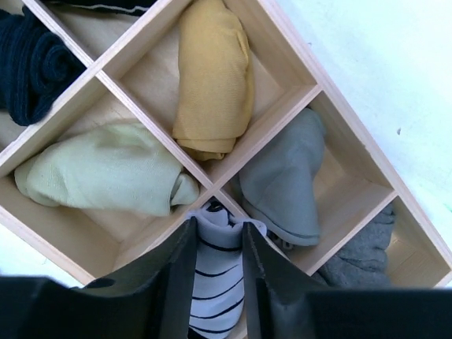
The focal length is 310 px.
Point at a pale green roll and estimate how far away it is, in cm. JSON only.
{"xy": [99, 169], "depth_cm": 15.6}
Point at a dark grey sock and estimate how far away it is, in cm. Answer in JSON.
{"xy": [367, 256], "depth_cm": 20.0}
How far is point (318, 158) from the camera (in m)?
0.182
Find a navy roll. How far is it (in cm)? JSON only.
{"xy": [20, 63], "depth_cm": 13.4}
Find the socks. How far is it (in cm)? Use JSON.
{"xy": [217, 276], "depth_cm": 15.3}
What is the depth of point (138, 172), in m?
0.157
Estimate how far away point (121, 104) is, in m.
0.184
